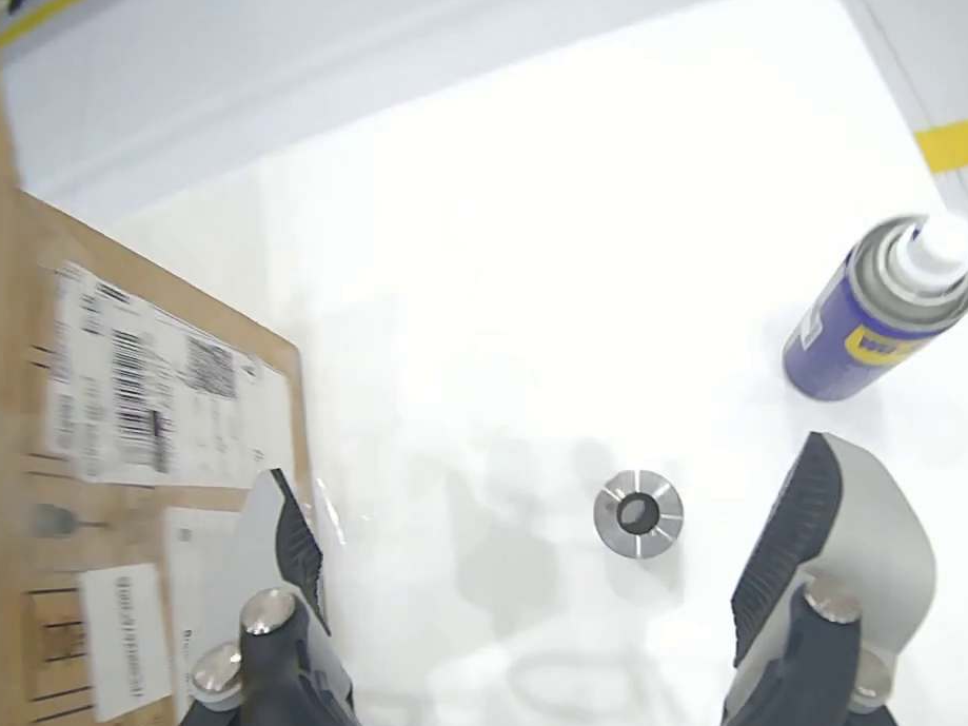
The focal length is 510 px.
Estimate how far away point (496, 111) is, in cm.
32.3
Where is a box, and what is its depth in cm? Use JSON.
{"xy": [82, 397], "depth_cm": 18.7}
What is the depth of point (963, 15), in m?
0.951
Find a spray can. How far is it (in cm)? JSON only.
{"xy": [906, 281], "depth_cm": 16.0}
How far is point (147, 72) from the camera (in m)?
1.366
